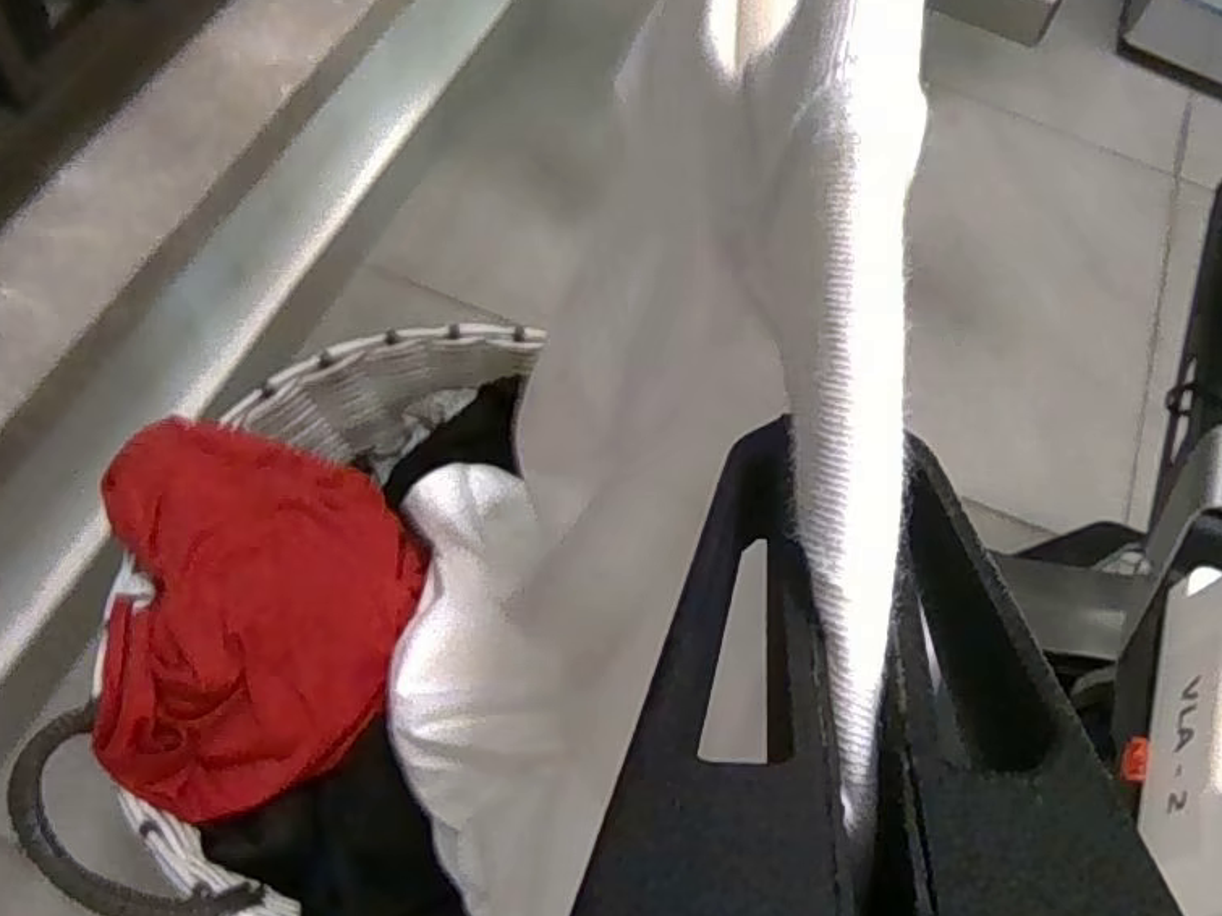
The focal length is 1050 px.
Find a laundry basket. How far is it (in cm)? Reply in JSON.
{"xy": [339, 407], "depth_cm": 66.1}
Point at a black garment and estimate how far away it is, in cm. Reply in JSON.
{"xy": [332, 843], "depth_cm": 52.6}
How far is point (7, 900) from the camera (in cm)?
76.1
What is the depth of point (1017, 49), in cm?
145.5
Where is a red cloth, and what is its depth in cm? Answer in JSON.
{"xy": [267, 541], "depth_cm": 54.6}
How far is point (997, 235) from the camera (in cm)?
126.8
